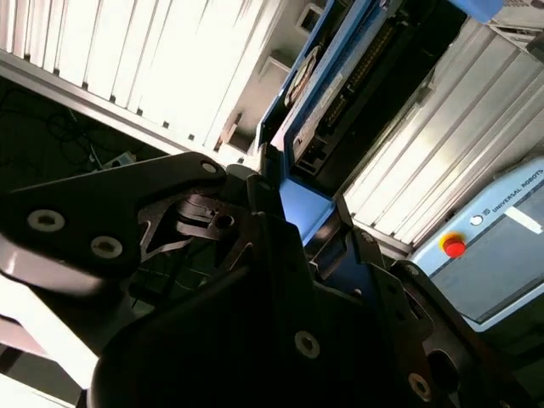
Which has the larger distance to the camera, the surface at (339, 87) or the surface at (90, 202)?

The surface at (339, 87).

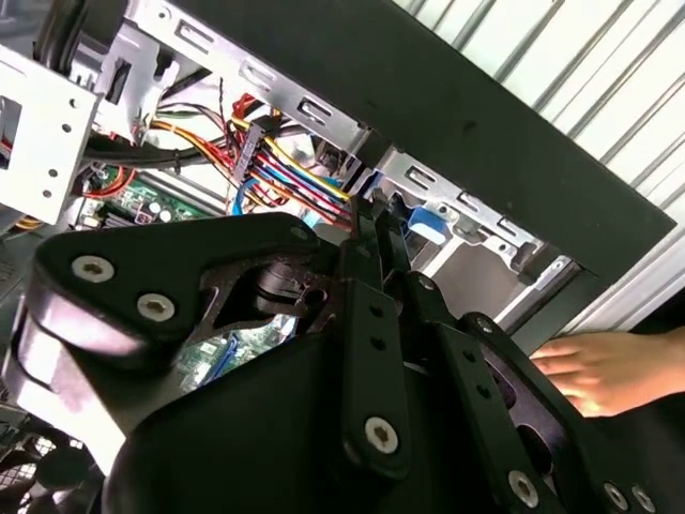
Which has the larger distance to the camera, the surface at (649, 416) or the surface at (422, 460)?

The surface at (649, 416).

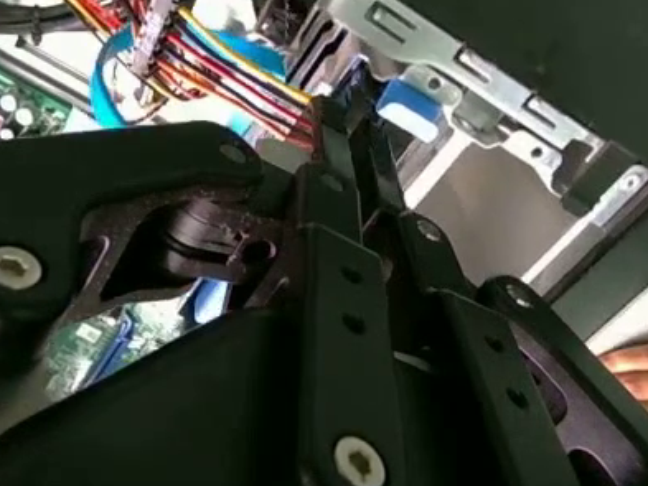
Which has the larger distance to the camera, the surface at (137, 152) or the surface at (27, 132)?

The surface at (27, 132).

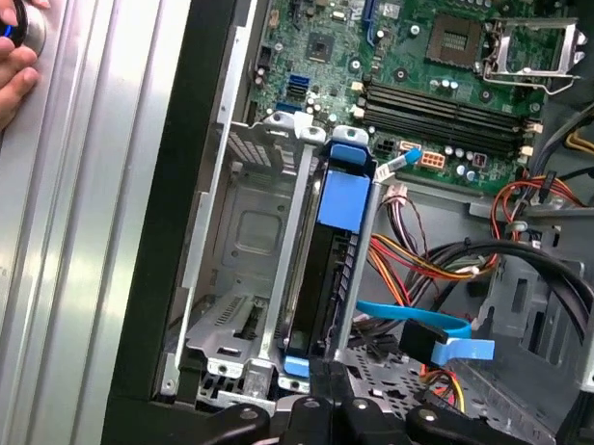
Which has the larger distance to the camera, the surface at (6, 277) or the surface at (526, 293)?

The surface at (6, 277).

